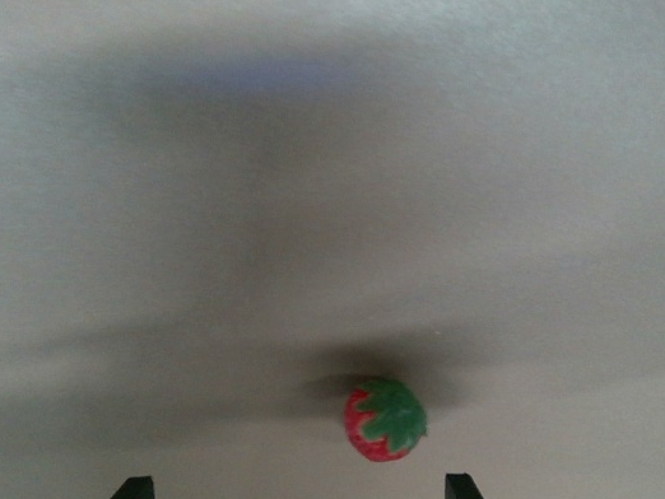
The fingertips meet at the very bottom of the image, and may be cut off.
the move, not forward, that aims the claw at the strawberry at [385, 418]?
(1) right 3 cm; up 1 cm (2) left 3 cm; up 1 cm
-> (1)
